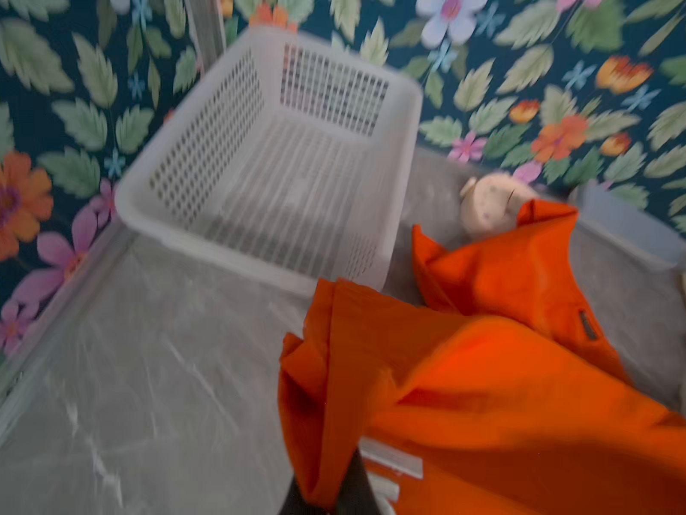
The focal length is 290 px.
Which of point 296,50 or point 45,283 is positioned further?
point 296,50

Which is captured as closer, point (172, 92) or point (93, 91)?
point (93, 91)

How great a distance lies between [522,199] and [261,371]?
0.47 metres

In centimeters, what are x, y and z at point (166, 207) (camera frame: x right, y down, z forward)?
(-19.3, -5.1, 30.9)

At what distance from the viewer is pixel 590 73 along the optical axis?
0.42 m

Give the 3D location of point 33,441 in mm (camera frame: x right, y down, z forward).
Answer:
(-291, 162, 257)

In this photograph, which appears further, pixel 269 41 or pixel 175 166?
pixel 269 41

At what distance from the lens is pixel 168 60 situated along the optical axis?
41.8 centimetres

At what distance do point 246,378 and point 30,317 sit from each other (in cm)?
24.9

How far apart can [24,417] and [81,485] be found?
0.287ft

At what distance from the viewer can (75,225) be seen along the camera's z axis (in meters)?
0.34

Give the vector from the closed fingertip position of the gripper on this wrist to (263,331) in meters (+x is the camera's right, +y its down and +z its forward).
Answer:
(-0.091, 0.031, 0.246)

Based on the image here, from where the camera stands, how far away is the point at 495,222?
18.00 inches

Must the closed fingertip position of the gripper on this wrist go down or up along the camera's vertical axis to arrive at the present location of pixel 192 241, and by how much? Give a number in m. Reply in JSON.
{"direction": "up", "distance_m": 0.065}

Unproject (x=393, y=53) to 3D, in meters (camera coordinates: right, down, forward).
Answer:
(0.078, -0.296, 0.454)

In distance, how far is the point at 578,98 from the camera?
45.0cm

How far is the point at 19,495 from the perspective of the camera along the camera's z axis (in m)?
0.24

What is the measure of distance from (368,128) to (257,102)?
0.596ft

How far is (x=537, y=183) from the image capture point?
0.57 meters

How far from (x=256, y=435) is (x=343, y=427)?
10.34 inches

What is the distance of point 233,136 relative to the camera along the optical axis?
1.336 ft

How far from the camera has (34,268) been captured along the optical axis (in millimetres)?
310

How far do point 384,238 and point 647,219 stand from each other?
20.56 inches

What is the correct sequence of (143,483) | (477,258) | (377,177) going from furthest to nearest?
1. (377,177)
2. (477,258)
3. (143,483)

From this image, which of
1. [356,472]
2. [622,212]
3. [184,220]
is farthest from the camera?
[622,212]

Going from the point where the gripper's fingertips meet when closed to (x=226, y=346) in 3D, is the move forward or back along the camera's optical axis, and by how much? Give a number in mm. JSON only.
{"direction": "forward", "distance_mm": 230}

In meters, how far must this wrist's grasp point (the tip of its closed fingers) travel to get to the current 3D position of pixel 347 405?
0.01
